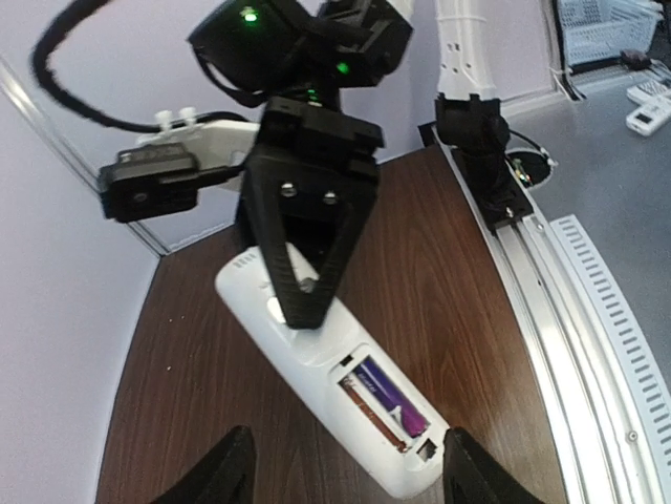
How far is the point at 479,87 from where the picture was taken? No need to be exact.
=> About 356 mm.
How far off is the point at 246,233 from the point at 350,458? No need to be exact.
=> About 276 mm.
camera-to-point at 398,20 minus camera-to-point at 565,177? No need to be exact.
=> About -205 mm.
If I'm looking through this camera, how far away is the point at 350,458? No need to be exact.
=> About 336 mm.
